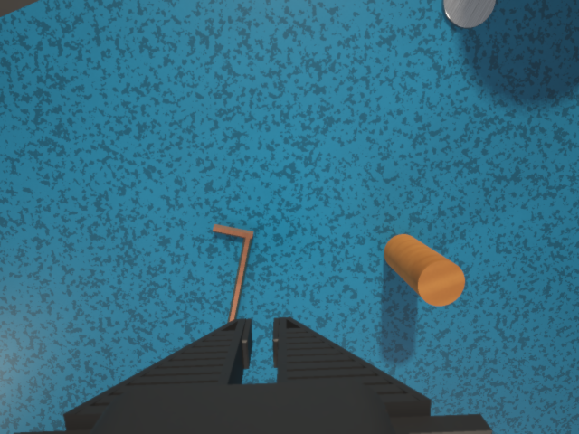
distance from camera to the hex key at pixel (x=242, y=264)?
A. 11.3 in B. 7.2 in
B

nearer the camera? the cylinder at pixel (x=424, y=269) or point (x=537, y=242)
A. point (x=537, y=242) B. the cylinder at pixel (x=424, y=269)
B

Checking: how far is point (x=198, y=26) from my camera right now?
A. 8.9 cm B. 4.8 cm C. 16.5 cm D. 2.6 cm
C

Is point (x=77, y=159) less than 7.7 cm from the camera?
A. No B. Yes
A

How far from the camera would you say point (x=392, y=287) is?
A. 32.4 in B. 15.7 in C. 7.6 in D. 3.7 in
C

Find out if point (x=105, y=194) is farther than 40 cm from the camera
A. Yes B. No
B

